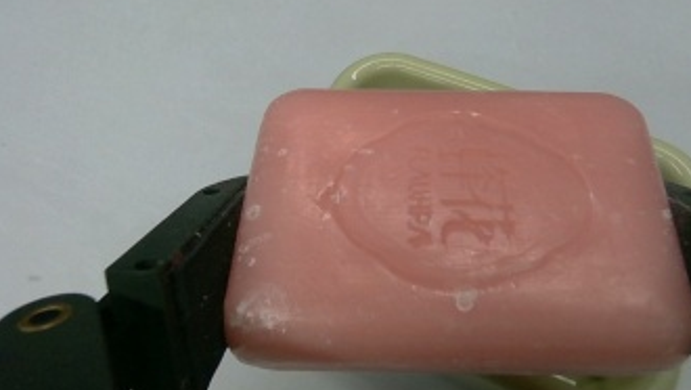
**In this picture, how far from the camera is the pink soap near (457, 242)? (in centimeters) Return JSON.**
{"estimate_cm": 7.3}

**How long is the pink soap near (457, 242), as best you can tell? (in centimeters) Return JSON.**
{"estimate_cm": 7.4}

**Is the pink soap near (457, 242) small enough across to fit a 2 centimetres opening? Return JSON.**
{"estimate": false}

